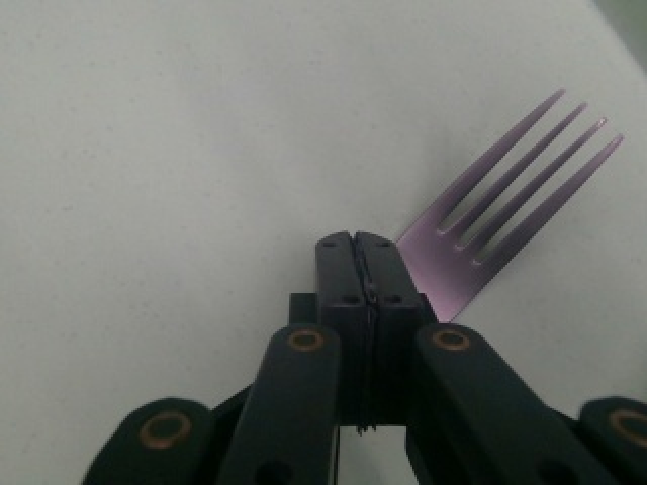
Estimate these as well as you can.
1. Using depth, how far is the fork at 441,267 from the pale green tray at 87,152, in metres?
0.095 m.
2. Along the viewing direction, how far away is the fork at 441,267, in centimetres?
9.4 cm.
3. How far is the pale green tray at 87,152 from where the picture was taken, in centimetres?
11.5 cm.
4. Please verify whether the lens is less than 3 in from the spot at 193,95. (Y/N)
N.
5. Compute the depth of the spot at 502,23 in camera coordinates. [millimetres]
126 mm.
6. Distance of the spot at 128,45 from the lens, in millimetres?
120 mm.
